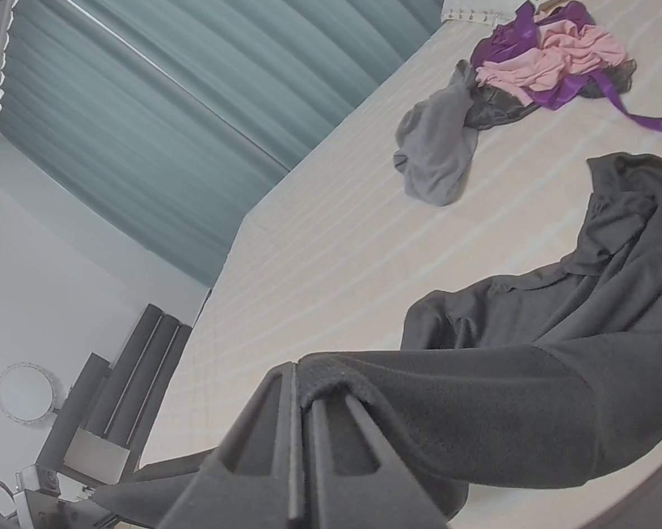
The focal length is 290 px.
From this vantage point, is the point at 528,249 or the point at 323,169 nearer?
the point at 528,249

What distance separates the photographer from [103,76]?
1296 mm

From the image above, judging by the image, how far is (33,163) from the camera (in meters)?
1.76

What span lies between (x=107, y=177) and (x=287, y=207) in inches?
74.96

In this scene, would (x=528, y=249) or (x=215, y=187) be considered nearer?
(x=528, y=249)

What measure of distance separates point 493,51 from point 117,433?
2.84 metres

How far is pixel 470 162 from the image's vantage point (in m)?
0.47

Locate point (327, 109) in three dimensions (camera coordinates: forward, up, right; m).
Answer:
(1.536, 0.902, -0.007)

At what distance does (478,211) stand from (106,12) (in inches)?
86.51

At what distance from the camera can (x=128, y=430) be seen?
5.832 feet

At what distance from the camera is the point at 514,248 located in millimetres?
338

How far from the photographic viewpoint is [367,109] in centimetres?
109.6

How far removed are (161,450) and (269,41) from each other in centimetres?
187.7

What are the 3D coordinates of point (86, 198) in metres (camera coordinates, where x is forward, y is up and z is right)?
(2.068, 0.539, -2.276)

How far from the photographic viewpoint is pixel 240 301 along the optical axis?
942 millimetres

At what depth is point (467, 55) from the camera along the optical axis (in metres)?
0.66

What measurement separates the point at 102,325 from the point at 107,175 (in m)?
1.35

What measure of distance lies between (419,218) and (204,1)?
1645 millimetres

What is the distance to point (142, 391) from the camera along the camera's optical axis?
198.7 centimetres

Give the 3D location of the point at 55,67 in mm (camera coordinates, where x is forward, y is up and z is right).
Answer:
(1184, 1357, -1983)

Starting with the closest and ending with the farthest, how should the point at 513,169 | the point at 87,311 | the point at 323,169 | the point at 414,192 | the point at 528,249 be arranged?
the point at 528,249
the point at 513,169
the point at 414,192
the point at 323,169
the point at 87,311

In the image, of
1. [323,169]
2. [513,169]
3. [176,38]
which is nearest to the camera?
[513,169]
